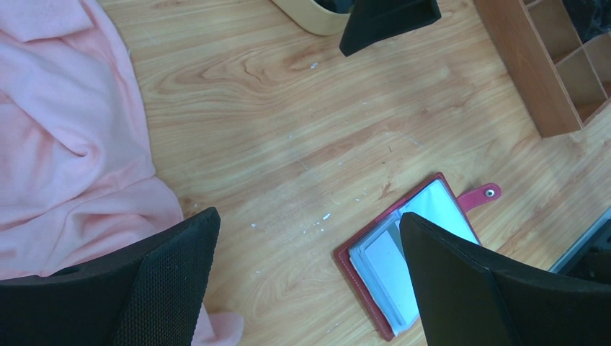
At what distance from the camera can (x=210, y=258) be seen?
0.14m

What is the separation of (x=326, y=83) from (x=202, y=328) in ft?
0.80

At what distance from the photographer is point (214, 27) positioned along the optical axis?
0.28 meters

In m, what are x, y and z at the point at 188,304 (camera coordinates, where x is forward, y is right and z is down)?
(0.114, -0.045, 0.047)

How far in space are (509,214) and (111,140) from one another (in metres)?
0.44

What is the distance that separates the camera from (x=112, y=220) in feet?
0.67

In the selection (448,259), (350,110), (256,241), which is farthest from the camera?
(350,110)

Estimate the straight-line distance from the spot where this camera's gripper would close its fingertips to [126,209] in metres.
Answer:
0.14

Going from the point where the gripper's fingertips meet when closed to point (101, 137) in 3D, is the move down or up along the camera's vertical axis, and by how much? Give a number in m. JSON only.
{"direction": "up", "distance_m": 0.044}

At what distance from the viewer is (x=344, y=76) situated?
1.078ft

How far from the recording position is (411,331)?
12.48 inches

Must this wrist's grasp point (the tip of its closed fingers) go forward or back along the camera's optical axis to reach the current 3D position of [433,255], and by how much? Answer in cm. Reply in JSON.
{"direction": "back", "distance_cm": 4.0}

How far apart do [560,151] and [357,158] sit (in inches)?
13.78

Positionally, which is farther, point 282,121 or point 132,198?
point 282,121

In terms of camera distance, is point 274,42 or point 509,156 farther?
point 509,156

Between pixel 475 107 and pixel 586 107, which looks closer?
pixel 475 107

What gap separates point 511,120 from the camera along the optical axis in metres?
0.42

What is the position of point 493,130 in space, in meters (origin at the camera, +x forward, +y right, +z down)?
(0.406, 0.241, -0.061)

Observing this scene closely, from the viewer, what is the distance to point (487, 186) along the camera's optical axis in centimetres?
35.6

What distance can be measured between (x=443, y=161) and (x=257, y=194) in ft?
0.73

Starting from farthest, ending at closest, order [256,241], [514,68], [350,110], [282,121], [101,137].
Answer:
[514,68] → [350,110] → [282,121] → [256,241] → [101,137]

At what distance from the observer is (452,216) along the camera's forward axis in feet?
1.11

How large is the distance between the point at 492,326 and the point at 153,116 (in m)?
0.26

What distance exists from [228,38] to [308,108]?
97mm

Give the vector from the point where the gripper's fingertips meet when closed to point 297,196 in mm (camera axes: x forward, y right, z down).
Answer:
(142, -11, 0)

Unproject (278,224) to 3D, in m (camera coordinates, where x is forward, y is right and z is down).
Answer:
(0.280, -0.029, 0.043)

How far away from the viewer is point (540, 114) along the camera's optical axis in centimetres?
42.8
